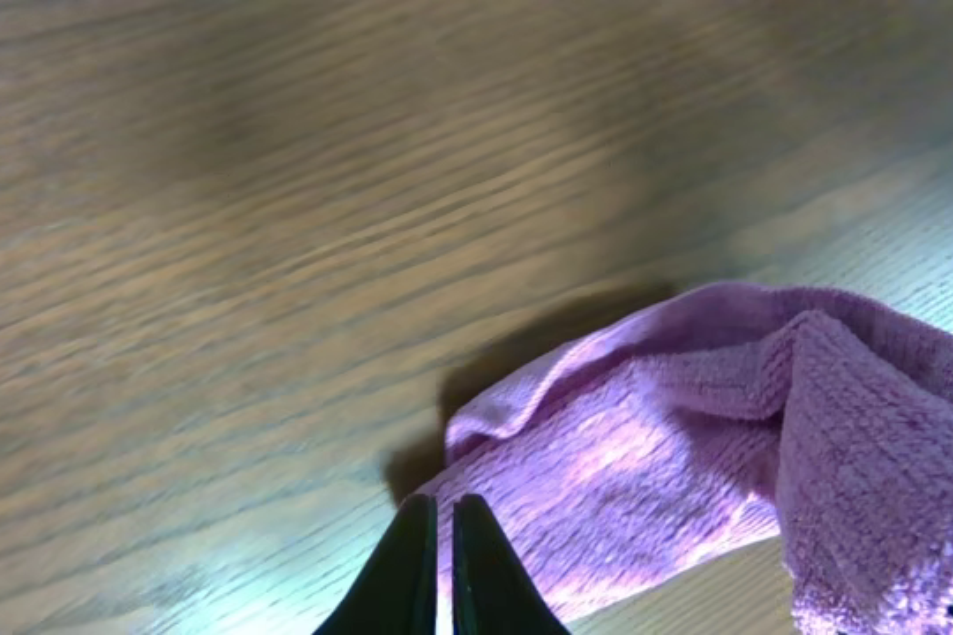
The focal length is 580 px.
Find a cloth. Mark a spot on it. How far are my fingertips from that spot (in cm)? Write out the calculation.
Where the fingertips would meet: pixel (434, 521), depth ≈ 9.5 cm
Cloth: pixel (763, 413), depth ≈ 18.3 cm
Forward = object depth - fingertip depth = 18.3 - 9.5 = 8.8 cm
Right of the fingertips ≈ 10.5 cm
Down from the fingertips ≈ -0.3 cm
Total distance = sqrt(forward^2 + right^2 + down^2) = sqrt(8.8^2 + 10.5^2 + (-0.3)^2) = 13.7 cm
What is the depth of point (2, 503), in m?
0.189
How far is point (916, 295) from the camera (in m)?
0.279
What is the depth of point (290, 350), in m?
0.210
